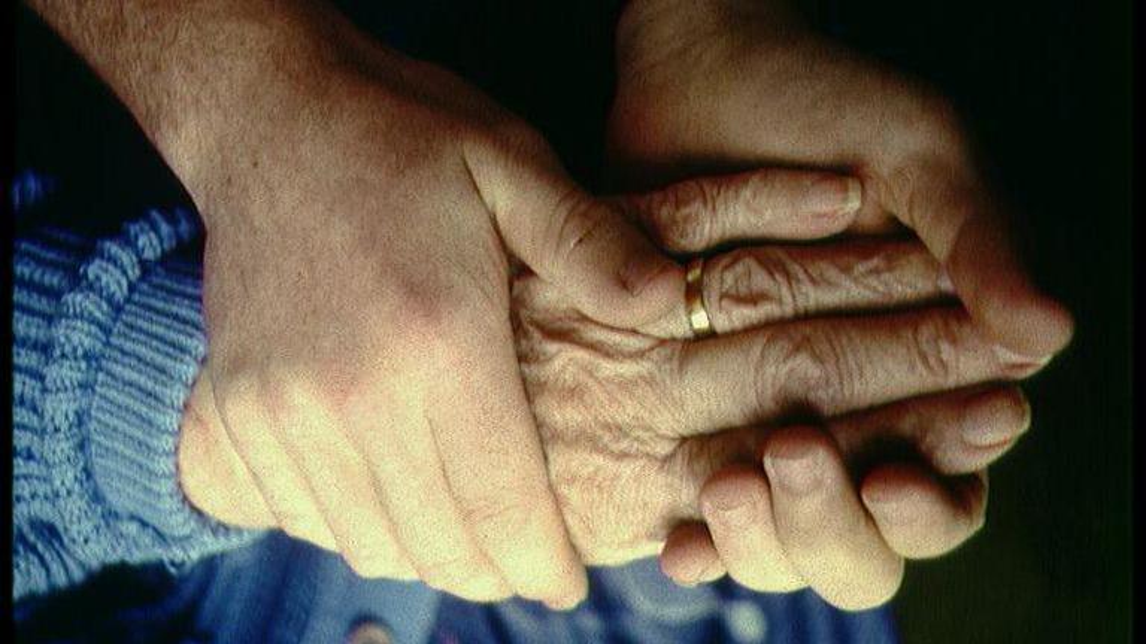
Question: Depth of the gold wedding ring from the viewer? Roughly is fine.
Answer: Approx. 37 centimeters

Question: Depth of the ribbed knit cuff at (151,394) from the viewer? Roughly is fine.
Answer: Approx. 38 centimeters

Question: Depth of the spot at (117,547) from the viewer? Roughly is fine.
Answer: Approx. 40 centimeters

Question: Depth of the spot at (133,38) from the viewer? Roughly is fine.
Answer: Approx. 38 centimeters

